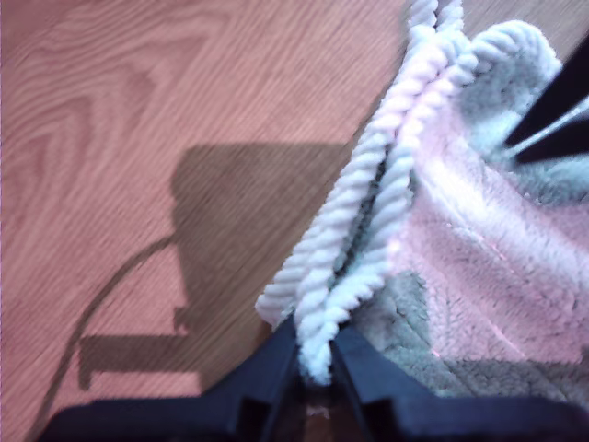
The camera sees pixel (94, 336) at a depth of 17.1 centimeters.
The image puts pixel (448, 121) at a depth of 14.4 centimeters.
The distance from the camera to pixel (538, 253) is 13.8 centimeters.
